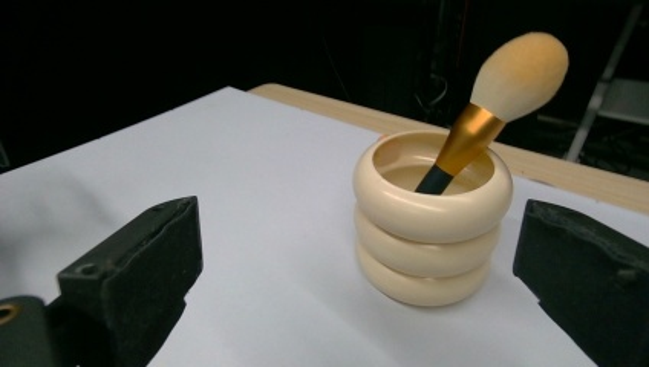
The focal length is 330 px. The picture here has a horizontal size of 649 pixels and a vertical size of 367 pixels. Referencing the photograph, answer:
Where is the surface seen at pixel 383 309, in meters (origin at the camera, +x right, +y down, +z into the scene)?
(0.043, 0.092, 0.242)

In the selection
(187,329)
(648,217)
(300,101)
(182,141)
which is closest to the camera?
(187,329)

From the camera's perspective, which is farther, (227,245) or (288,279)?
(227,245)

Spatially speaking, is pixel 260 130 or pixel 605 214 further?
pixel 260 130

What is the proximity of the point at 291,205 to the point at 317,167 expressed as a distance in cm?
7.3

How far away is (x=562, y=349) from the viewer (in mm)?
208

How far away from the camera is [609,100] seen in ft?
4.196

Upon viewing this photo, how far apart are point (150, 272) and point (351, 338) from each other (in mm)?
190

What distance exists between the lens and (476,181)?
23.1 cm

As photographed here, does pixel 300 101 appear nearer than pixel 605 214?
No

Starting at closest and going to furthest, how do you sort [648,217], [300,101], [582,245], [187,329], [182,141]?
1. [582,245]
2. [187,329]
3. [648,217]
4. [182,141]
5. [300,101]

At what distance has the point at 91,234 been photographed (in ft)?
1.103

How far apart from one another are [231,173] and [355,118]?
231 mm

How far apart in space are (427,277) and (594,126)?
171.9 cm

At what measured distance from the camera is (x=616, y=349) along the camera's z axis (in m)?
0.063

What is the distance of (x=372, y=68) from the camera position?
1.443m

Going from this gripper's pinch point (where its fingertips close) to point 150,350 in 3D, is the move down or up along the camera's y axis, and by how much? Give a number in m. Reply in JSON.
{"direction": "down", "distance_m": 0.028}

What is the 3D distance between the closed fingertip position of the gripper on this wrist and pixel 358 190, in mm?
107

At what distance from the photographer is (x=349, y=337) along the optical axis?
22.8 centimetres

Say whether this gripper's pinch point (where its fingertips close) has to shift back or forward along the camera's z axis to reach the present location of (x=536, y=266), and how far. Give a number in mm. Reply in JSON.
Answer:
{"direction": "back", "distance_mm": 32}

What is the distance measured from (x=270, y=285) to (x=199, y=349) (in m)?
0.067

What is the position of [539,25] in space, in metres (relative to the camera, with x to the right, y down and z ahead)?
(0.768, -0.564, 1.176)

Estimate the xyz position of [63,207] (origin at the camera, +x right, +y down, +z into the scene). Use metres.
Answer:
(-0.298, 0.027, 0.377)

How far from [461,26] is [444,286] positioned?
1.718 metres

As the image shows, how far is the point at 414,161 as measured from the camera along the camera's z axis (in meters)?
0.265

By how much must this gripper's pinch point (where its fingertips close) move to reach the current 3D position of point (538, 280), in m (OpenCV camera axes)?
(0.043, 0.017, -0.032)

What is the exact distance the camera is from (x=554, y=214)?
77 millimetres
